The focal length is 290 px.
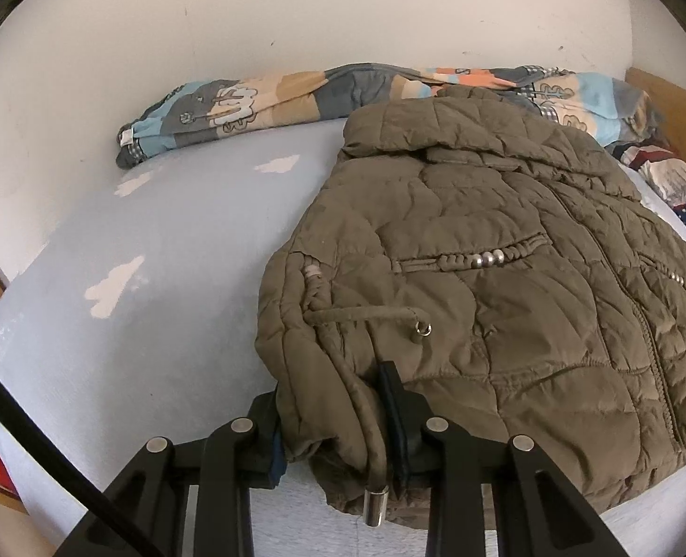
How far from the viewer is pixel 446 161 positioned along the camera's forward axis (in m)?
0.304

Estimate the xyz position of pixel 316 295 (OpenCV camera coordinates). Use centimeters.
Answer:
(-1.5, 0.9, 15.8)

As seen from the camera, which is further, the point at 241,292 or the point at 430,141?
the point at 430,141

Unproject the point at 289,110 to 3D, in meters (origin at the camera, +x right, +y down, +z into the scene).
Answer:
(-0.129, -0.416, 0.619)

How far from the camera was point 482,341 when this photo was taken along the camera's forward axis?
132mm

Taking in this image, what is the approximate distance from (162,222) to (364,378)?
14.54 inches

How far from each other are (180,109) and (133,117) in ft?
0.833

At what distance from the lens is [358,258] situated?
0.187 metres

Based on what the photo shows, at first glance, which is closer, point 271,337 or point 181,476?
point 181,476

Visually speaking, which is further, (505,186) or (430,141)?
(430,141)

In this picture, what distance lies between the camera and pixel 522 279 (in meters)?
0.155

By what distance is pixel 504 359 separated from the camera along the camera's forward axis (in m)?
0.121

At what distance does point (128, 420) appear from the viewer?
0.144 metres

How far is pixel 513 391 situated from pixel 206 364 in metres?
0.186

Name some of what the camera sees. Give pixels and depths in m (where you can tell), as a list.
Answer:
- patterned quilt [266, 103]: 0.611 m
- white wall [294, 23]
- light blue bed [153, 281]: 0.253 m
- olive-brown quilted jacket [506, 272]: 0.163 m

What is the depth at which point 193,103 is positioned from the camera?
63.6cm

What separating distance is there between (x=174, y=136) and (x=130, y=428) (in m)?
0.775

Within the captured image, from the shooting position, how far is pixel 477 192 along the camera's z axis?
0.781 feet
